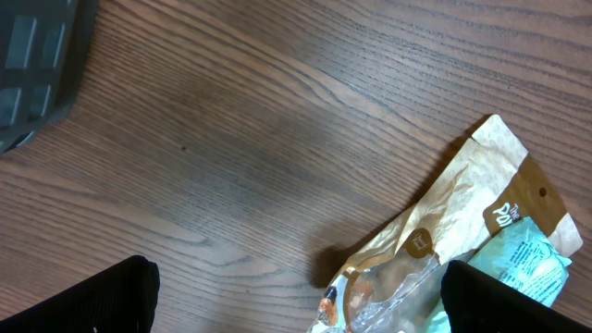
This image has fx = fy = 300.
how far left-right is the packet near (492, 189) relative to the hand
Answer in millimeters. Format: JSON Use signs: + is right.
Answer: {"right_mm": 146}
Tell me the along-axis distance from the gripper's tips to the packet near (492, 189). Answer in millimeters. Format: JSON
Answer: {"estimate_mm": 121}
